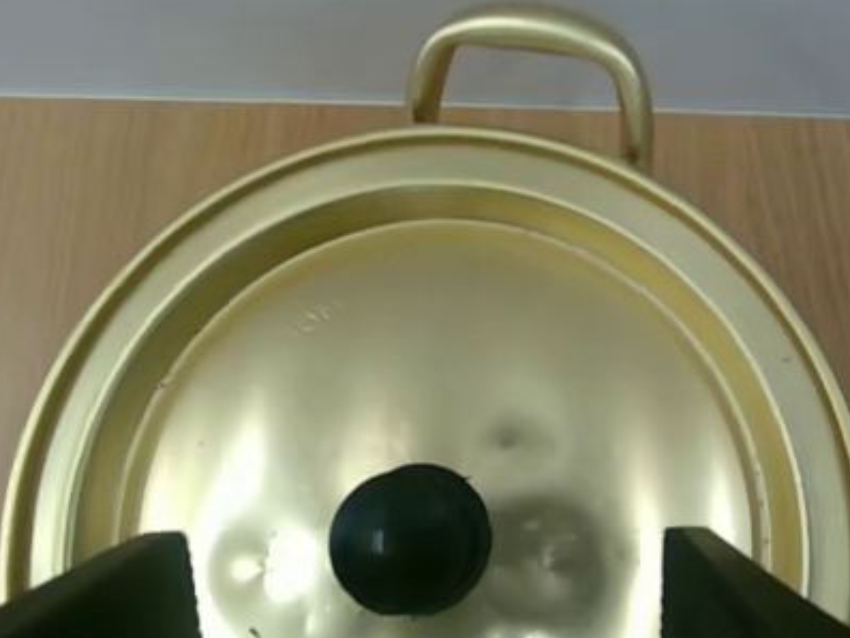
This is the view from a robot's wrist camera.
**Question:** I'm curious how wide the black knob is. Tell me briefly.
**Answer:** Around 0.029 m, I'd say.

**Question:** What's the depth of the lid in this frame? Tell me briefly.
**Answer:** Estimated at 0.175 m.

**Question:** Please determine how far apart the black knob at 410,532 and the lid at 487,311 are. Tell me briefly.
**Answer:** About 0.055 m, straight-line.

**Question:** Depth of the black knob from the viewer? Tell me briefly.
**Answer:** Around 0.137 m.

